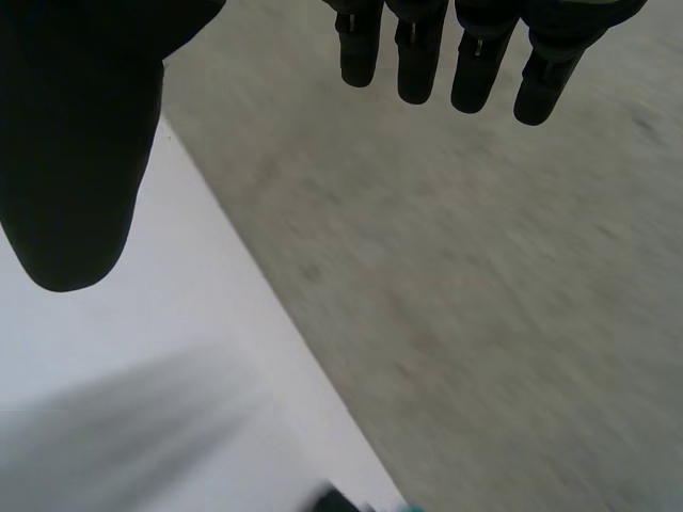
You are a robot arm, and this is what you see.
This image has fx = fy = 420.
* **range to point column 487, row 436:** 59.7 centimeters.
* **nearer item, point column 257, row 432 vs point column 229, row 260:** Point column 257, row 432.
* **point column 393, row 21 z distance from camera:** 64.2 centimeters.
